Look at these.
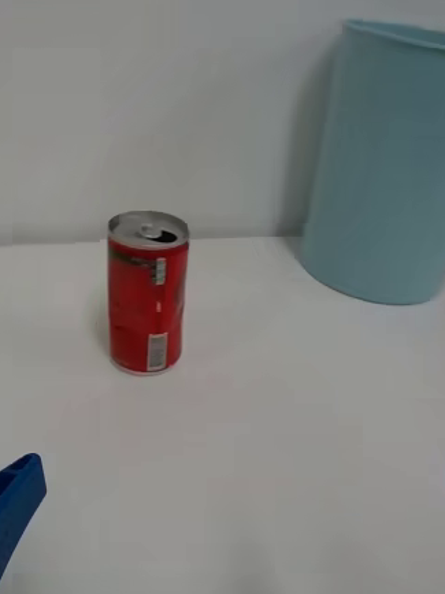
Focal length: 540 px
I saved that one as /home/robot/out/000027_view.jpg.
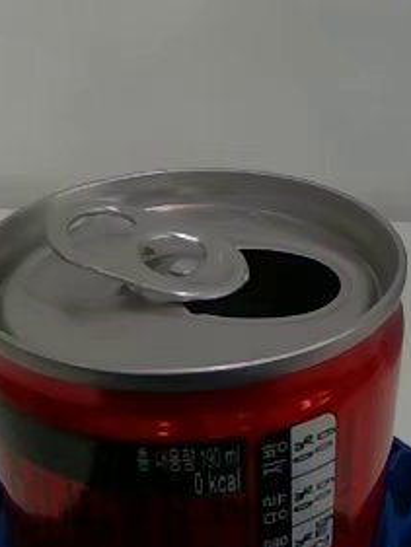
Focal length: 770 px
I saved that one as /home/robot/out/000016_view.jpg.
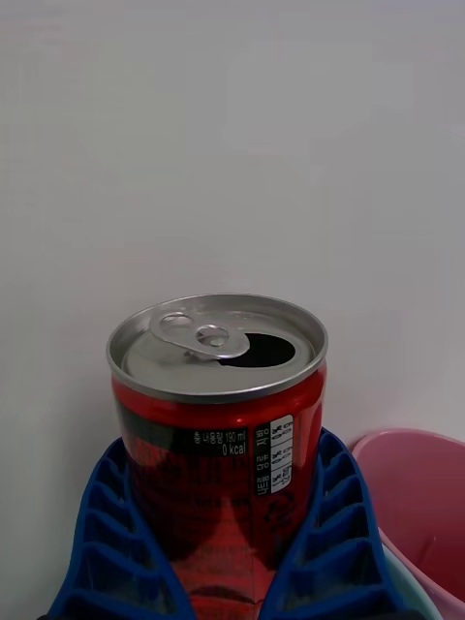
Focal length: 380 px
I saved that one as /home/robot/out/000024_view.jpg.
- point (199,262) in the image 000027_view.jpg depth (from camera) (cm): 53.1
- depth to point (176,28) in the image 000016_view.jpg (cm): 30.6
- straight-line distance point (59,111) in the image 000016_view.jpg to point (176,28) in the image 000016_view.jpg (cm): 6.4
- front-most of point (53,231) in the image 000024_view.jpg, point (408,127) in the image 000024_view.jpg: point (53,231) in the image 000024_view.jpg
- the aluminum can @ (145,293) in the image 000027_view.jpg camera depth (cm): 34.2
